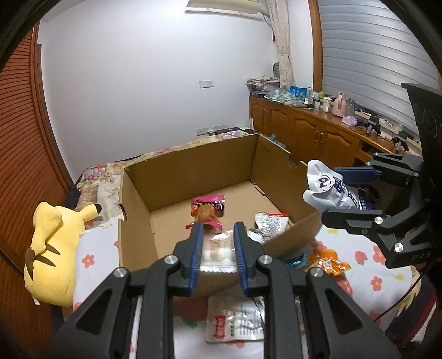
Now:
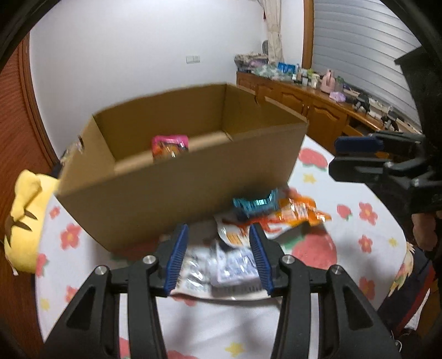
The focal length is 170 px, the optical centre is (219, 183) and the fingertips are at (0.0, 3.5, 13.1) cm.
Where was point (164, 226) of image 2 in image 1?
[206, 289]
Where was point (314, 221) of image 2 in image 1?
[337, 272]
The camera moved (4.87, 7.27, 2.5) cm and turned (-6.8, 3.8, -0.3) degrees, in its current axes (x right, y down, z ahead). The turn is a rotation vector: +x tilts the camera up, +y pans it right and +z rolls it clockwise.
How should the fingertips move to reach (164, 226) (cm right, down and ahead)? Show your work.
In image 1: (206, 289)
Lens distortion: too large to triangulate
Depth by eye ≈ 20.0 cm
Right of the camera ≈ -6.9 cm
Down from the camera ≈ 5.4 cm
From the fingertips = (right, down, depth) - fingertips = (-6.9, 5.4, 20.0) - (0.0, 3.5, 13.1) = (-6.9, 1.9, 6.9) cm
Between the fingers? no
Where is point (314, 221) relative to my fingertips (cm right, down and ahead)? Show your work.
In image 1: (337, 272)
Lens distortion: too large to triangulate
Depth by eye ≈ 20.3 cm
Right of the camera ≈ 13.1 cm
Down from the camera ≈ 5.3 cm
From the fingertips = (right, down, depth) - fingertips = (13.1, 5.3, 20.3) - (0.0, 3.5, 13.1) = (13.1, 1.8, 7.2) cm
Between the fingers? no
